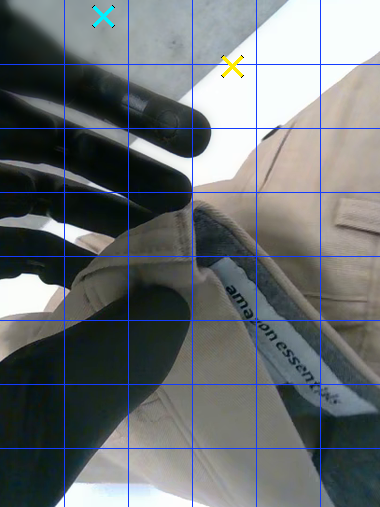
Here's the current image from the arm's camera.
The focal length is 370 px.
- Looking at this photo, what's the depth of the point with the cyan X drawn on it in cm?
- 58.6 cm
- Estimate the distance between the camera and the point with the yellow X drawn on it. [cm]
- 61.1 cm
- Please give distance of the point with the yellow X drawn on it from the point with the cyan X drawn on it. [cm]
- 22.4 cm
